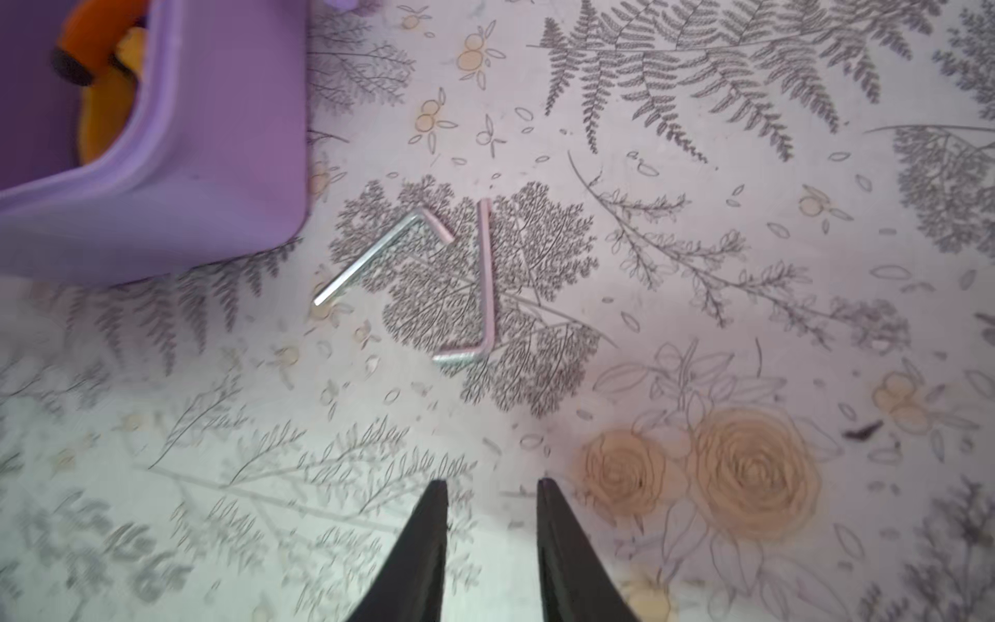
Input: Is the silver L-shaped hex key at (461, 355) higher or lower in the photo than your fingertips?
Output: The silver L-shaped hex key at (461, 355) is higher in the photo.
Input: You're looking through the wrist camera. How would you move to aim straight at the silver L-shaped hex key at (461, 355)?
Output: About 0.4 inches left and 0.2 inches up.
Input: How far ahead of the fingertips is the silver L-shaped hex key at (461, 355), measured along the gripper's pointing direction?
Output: That'd be 2.3 inches.
